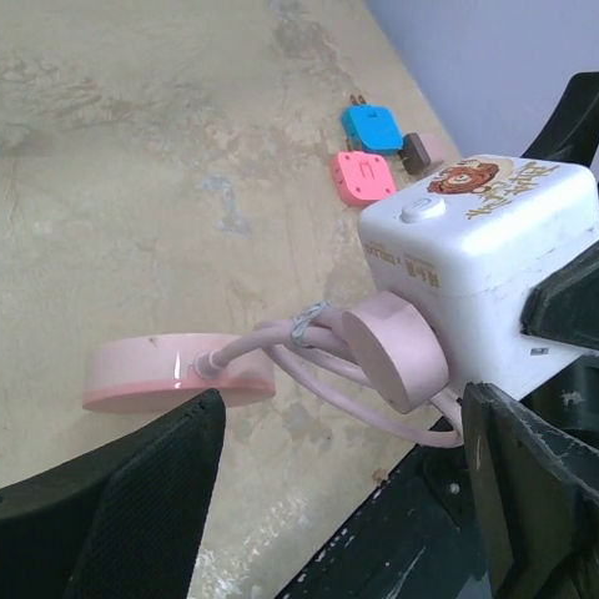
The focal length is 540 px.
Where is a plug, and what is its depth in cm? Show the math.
Pixel: (370, 125)
Endpoints: (342, 113), (402, 143)
Span in pixels = √((402 − 342)² + (143 − 113)²) = 67 px
True span ≈ 7.4 cm
Distance from the camera = focal length × true span ÷ span in pixels = 540 × 7.4 ÷ 67 = 59.6 cm
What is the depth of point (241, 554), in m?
0.359
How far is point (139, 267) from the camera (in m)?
0.383
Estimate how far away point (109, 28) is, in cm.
43.4
